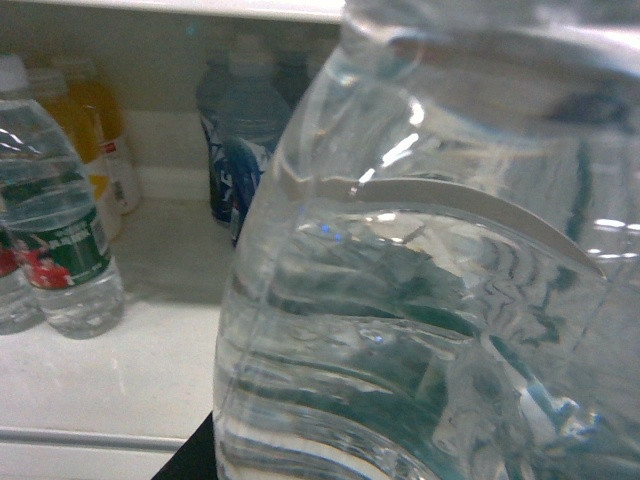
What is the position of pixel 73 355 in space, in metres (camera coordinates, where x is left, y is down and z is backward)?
(0.218, 0.091, -0.340)

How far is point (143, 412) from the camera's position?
0.994 feet

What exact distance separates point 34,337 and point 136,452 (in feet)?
0.52

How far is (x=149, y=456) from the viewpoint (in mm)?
282

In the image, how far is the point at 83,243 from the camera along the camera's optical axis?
306mm

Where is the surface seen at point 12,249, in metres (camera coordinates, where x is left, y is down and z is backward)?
(0.247, 0.000, -0.310)

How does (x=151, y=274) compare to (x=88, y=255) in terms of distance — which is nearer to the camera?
(x=88, y=255)

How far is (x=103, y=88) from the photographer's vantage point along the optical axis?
1.524 feet

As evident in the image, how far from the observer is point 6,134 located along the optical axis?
0.833 ft

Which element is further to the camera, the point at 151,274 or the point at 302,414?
the point at 151,274

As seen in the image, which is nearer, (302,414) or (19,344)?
(302,414)

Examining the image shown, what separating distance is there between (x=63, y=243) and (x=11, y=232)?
0.03 meters

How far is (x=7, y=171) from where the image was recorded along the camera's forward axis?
26.2 centimetres

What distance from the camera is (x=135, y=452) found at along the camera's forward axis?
11.14 inches

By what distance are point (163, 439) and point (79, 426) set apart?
64 millimetres

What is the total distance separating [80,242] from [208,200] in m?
0.26

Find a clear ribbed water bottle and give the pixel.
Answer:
(431, 289)

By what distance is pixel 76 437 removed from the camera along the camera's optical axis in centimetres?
28.6
